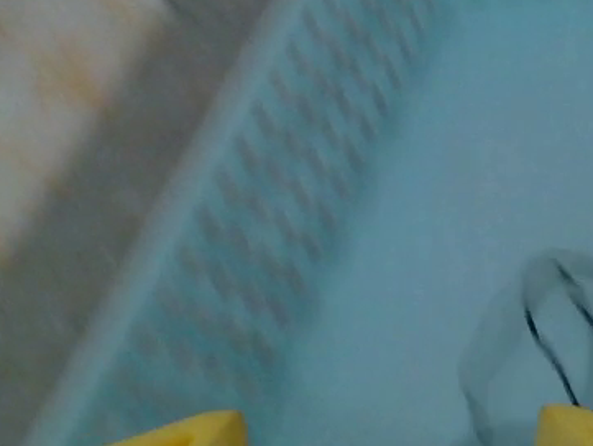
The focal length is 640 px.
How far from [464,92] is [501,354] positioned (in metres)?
0.12

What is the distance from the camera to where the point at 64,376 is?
0.37 m

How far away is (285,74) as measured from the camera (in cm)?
24.6

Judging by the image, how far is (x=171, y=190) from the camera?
1.299 feet

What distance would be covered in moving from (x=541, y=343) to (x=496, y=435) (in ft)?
0.11

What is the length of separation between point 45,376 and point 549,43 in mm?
321

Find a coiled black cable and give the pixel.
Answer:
(557, 364)

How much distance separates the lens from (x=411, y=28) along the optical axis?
0.28 metres

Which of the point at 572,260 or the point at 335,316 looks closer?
the point at 572,260

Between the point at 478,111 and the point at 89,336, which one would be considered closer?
the point at 478,111

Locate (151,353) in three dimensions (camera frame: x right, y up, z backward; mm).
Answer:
(-47, -42, -222)

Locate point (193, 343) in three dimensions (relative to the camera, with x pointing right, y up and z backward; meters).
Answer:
(-0.035, -0.041, -0.232)

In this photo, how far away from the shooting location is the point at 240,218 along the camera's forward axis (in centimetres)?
24.0

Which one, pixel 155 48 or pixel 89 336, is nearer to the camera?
pixel 89 336

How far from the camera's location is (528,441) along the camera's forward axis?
19.3 centimetres

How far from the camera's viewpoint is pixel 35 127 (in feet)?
1.69

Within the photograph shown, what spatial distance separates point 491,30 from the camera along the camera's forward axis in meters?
0.29

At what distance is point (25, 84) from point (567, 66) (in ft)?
1.33
